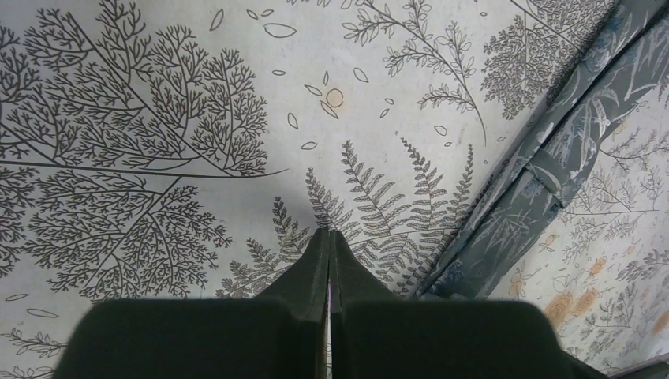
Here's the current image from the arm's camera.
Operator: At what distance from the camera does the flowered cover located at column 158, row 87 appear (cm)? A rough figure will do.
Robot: ~11 cm
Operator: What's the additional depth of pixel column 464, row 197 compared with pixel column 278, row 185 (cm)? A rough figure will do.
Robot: ~5 cm
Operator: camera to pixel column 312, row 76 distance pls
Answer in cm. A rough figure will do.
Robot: ~13 cm
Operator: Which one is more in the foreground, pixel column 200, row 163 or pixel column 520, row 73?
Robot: pixel column 200, row 163
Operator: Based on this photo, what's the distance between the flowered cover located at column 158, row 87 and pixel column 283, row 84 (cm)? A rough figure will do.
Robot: ~4 cm
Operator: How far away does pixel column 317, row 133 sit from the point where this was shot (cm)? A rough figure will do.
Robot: ~14 cm
